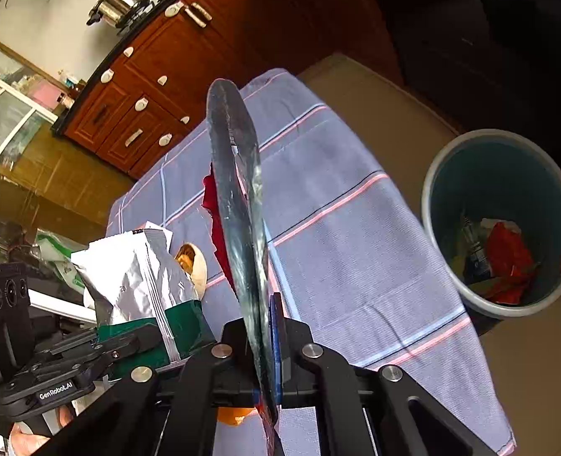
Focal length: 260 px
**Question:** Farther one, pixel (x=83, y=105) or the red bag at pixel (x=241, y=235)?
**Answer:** pixel (x=83, y=105)

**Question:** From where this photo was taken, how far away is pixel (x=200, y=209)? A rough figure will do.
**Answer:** 37 centimetres

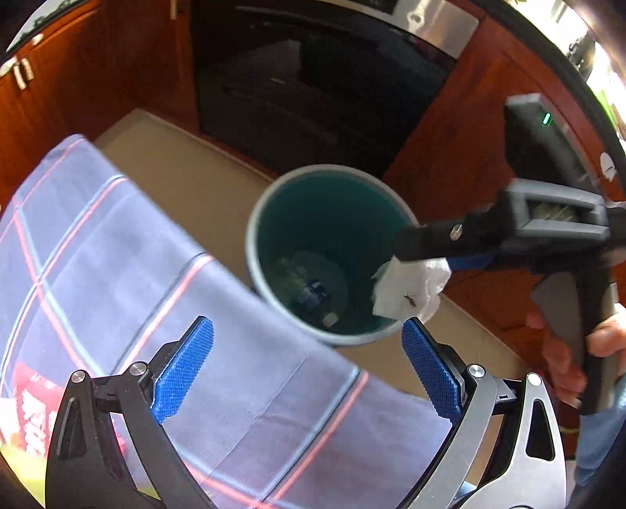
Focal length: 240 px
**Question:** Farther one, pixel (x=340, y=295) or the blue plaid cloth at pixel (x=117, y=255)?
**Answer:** pixel (x=340, y=295)

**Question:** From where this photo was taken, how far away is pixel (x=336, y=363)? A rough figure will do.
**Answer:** 19 centimetres

